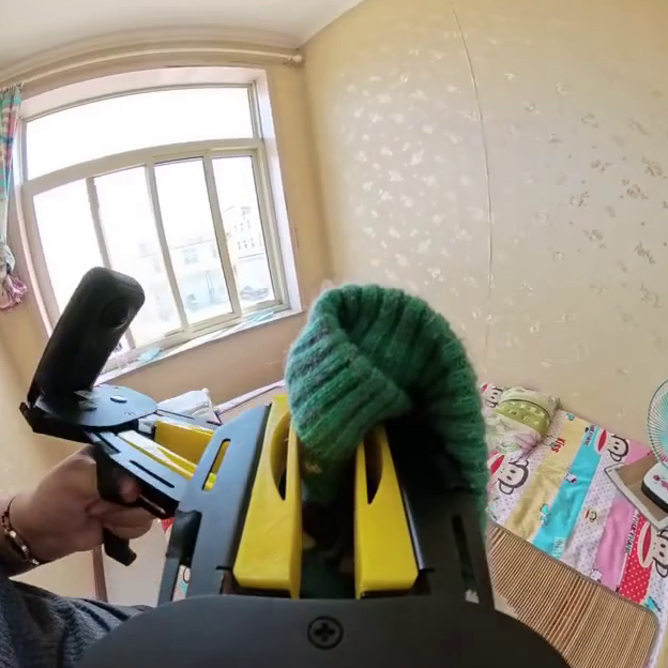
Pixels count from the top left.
Input: Work out how far the point at [252, 366] is from the point at [234, 237]. [cm] Digits only.
Output: 104
Input: Given the point at [501, 427] and the point at [232, 298], return the one closer to the camera.
Output: point at [501, 427]
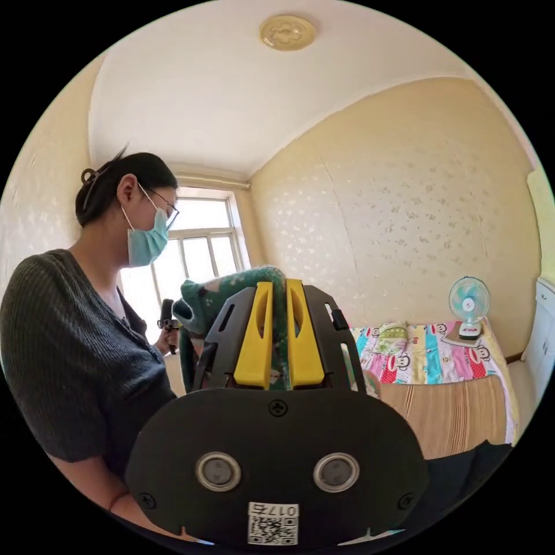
Input: Work out how far the point at [404, 312] is from the point at [139, 285]. [cm] Digits only.
Output: 303
Input: Given the point at [404, 312] and the point at [299, 268], return the one closer to the camera.
Output: point at [404, 312]
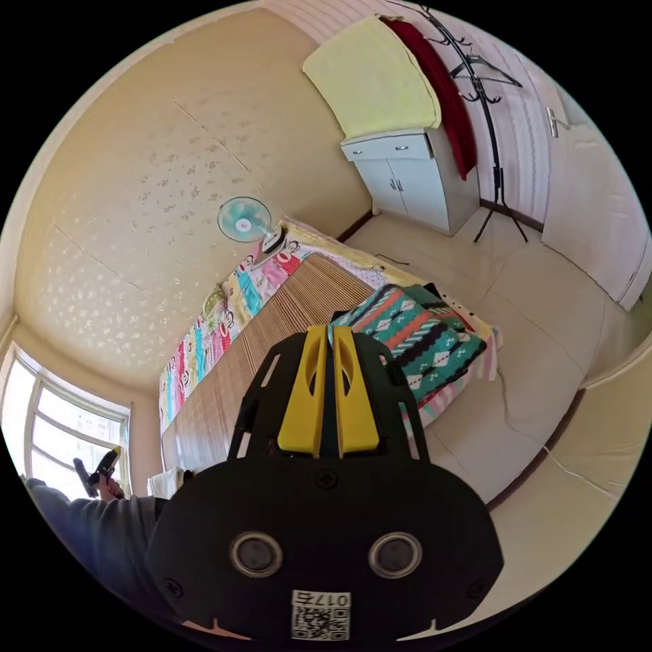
Input: Work out how far the point at [226, 250] is from the point at [174, 392]. [cm] Digits only.
Output: 140
Input: Given the point at [288, 238] and the point at [375, 183], return the one closer to the camera.
Output: point at [288, 238]
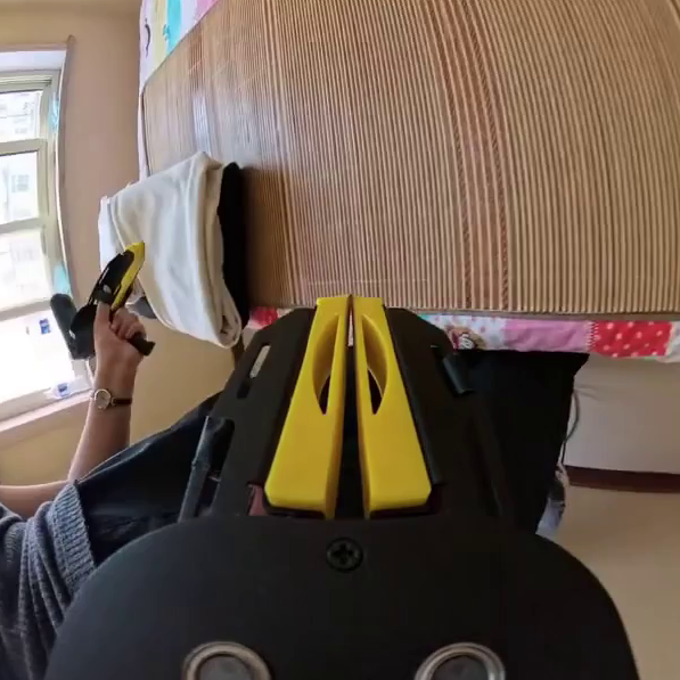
Input: Work out how far the point at [139, 401] is from the point at [574, 313]. [cm] Digits only.
Output: 206
Input: Given the point at [260, 311] and the point at [139, 401], return the one closer to the camera.
Output: point at [260, 311]
